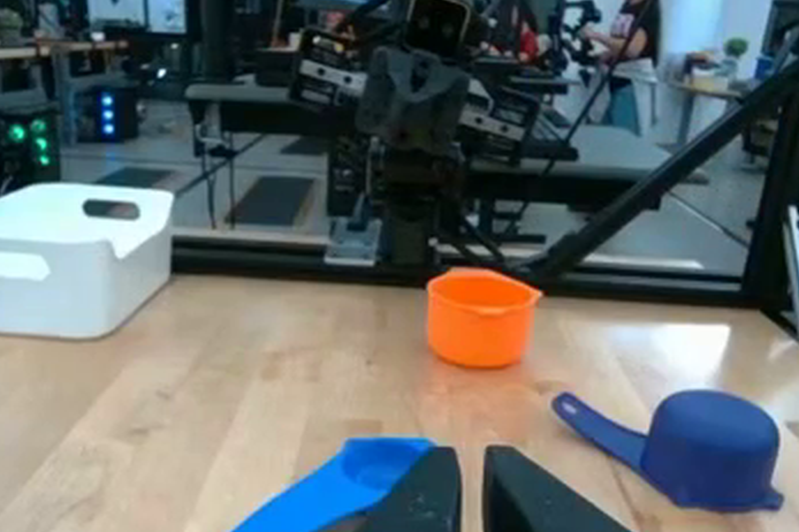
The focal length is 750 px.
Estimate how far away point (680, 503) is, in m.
0.420
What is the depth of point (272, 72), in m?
1.136
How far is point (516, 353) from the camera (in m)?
0.588
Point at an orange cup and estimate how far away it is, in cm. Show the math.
Position in the image: (466, 339)
Edges: (430, 303), (528, 335)
Apparent span = sqrt((528 - 430)**2 + (335 - 303)**2) = 103 px
Physical span ~ 8.0 cm
Depth = focal length * physical span / apparent span = 750 * 8.0 / 103 = 58.3 cm
